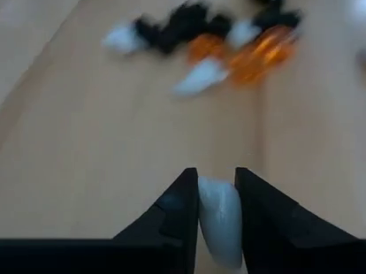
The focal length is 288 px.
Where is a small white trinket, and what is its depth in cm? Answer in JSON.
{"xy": [220, 218], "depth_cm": 8.6}
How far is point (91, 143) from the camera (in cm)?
13.8
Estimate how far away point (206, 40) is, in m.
0.180
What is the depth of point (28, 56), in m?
0.169
